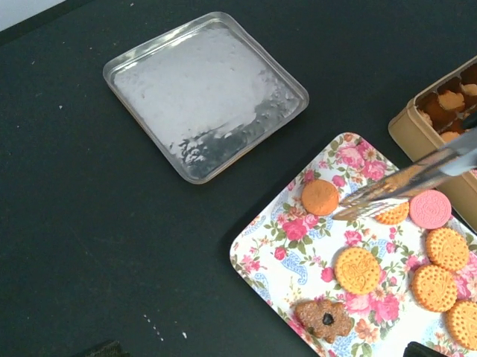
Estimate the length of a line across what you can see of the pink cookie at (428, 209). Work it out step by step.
True span: about 4.5 cm
Edges: (409, 209), (451, 209)
Span in pixels = 451 - 409 = 42 px
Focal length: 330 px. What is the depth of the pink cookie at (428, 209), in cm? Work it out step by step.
Distance from the camera = focal length * true span / span in pixels = 330 * 4.5 / 42 = 35.4 cm
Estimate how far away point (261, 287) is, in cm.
32.1
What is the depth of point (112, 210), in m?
0.332
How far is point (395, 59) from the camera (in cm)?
45.4
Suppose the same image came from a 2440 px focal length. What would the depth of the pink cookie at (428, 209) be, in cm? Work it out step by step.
Distance from the camera = focal length * true span / span in pixels = 2440 * 4.5 / 42 = 261.4 cm
